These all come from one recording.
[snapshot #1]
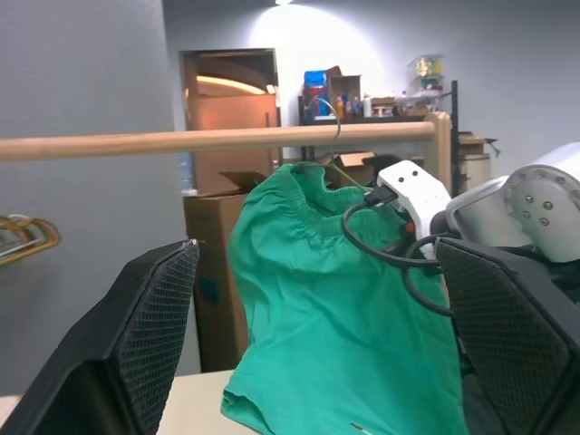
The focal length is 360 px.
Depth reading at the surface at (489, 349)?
About 79 mm.

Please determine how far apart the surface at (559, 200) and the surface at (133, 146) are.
About 456 mm.

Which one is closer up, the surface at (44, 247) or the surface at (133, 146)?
The surface at (133, 146).

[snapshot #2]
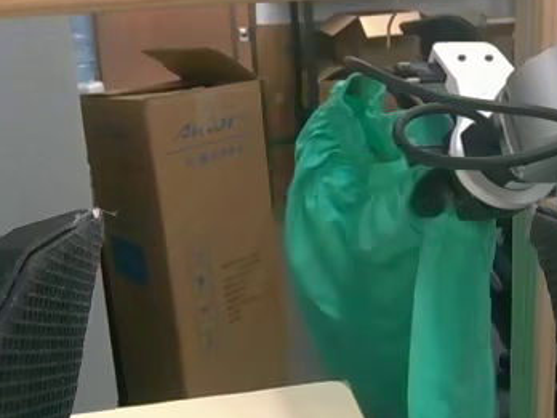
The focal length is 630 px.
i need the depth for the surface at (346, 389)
About 461 mm.

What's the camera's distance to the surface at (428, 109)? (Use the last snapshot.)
About 338 mm.

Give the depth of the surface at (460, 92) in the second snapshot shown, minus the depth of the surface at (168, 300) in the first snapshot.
285 mm.

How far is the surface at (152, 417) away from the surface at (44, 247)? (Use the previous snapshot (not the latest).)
About 614 mm.

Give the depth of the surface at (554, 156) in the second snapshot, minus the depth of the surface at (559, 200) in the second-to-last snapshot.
69 mm.

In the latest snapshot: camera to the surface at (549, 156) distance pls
About 282 mm.

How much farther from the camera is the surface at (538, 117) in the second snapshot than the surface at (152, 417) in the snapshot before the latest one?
226 mm.

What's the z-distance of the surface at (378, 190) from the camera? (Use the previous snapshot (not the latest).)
About 337 mm.

